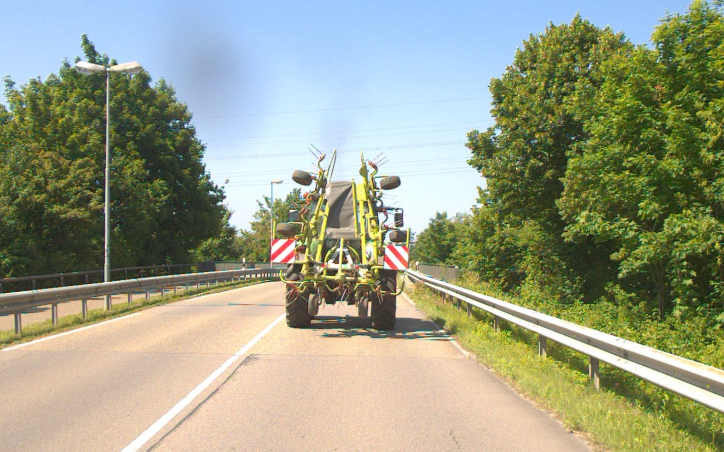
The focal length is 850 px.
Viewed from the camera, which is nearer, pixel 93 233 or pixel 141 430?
pixel 141 430

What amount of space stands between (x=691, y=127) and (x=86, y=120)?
34.1m

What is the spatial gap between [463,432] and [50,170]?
29.6 m

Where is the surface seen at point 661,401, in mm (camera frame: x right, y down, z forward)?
(2799, 1563, 7898)

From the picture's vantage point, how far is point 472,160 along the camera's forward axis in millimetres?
28468

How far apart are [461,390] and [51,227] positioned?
102 feet

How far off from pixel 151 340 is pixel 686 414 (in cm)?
963

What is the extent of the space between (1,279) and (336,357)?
18191mm

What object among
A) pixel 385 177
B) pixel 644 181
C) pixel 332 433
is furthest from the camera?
pixel 644 181

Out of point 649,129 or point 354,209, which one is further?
point 649,129

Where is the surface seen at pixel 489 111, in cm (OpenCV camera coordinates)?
(429, -369, 2877)

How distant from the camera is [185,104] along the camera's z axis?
52.7 metres

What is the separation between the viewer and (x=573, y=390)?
29.4 ft

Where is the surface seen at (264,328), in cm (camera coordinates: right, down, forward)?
(-199, 200, 1734)

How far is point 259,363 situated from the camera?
11.9m

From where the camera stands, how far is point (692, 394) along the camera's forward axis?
670cm

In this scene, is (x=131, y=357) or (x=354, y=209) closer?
(x=131, y=357)

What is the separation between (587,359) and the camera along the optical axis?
11475 millimetres

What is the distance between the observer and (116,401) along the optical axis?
28.7ft

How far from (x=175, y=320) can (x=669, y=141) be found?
11265mm

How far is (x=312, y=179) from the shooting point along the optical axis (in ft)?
52.0

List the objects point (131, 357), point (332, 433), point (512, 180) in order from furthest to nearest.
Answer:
point (512, 180)
point (131, 357)
point (332, 433)

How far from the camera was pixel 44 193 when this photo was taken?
112ft
